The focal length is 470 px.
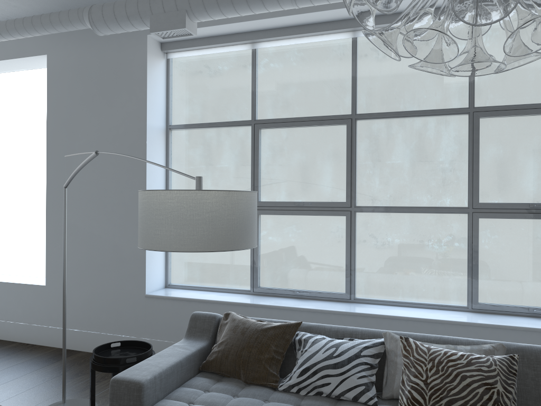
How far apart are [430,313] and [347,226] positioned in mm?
939

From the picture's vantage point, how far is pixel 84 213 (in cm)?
447

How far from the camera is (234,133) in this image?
17260 mm

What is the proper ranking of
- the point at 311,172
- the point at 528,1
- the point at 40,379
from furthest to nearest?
the point at 311,172, the point at 40,379, the point at 528,1

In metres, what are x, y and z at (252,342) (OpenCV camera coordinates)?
(-0.10, 0.81, 2.73)

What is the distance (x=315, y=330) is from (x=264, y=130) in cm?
1551

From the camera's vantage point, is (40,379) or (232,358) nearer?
(232,358)

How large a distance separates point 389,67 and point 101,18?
18703 mm

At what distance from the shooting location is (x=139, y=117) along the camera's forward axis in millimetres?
4253

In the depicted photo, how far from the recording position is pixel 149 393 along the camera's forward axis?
7.77ft

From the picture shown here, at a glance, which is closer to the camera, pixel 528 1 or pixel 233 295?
pixel 528 1

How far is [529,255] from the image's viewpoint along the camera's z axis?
67.3ft

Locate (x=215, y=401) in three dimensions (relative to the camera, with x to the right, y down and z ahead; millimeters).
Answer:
(-281, 1019, 2407)

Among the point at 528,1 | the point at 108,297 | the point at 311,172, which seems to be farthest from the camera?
the point at 311,172

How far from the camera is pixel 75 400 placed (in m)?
3.28

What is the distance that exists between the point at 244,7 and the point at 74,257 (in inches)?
112

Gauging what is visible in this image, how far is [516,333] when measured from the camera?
3.21 meters

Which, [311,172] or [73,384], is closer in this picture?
[73,384]

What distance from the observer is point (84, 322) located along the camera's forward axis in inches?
176

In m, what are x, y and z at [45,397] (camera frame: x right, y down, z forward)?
(-1.64, 1.41, 3.41)

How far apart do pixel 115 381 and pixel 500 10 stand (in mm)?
2334

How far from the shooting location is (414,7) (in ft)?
2.98

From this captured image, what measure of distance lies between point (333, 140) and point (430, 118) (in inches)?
176
